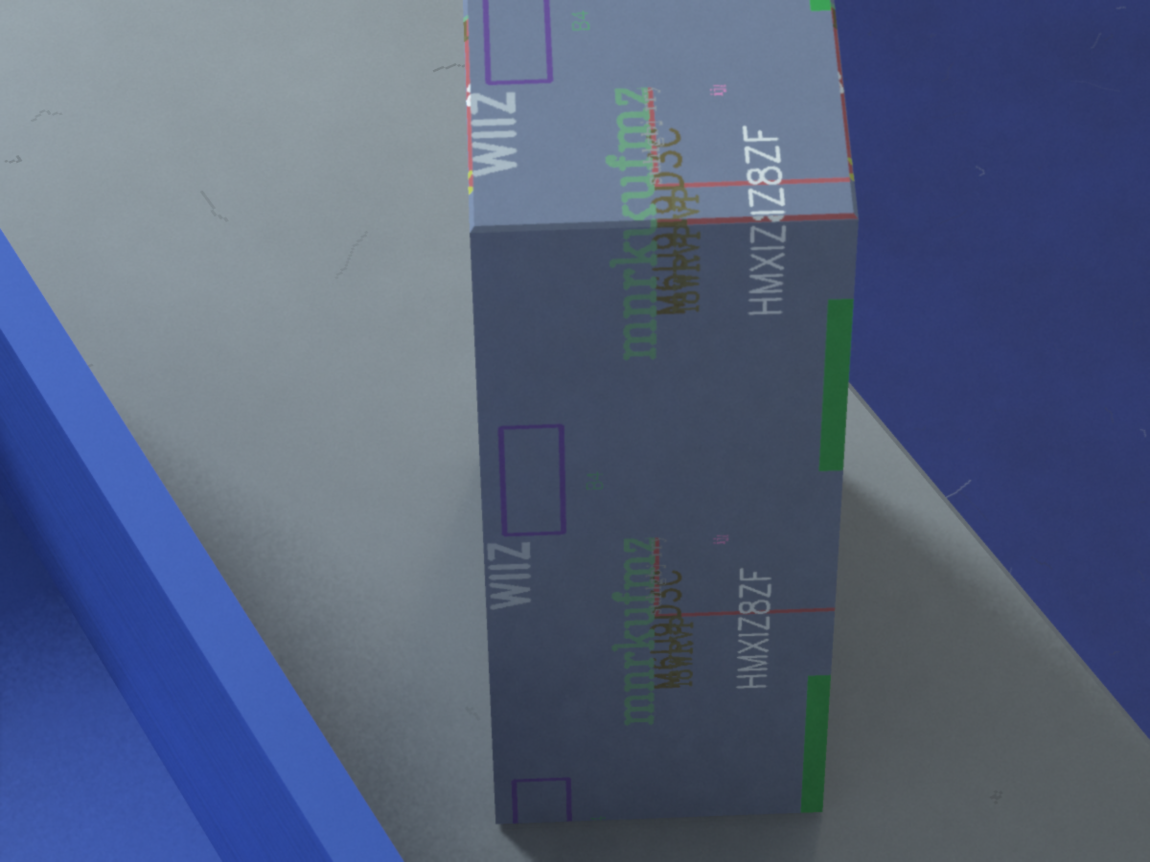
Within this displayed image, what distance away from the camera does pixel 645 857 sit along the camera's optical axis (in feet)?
2.657

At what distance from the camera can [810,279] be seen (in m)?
0.696

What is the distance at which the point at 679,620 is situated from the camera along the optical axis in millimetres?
767

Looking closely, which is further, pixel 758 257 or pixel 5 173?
pixel 5 173

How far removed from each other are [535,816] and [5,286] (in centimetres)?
14.5

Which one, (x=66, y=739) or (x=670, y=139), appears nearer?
(x=670, y=139)

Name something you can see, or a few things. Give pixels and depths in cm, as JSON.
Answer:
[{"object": "box", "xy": [659, 397], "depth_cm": 71.8}]

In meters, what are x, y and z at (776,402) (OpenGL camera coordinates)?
(0.035, 0.005, -0.720)

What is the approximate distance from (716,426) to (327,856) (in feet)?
0.329

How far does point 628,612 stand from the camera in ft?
2.507

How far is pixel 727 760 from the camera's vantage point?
80.1 cm

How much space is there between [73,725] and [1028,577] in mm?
993

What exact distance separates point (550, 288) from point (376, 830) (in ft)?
0.334

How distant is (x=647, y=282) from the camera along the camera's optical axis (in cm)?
69.5

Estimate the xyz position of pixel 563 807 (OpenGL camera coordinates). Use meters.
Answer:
(-0.002, -0.073, -0.811)

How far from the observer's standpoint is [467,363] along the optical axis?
0.892m

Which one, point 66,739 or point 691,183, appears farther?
point 66,739

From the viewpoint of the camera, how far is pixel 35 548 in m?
0.854
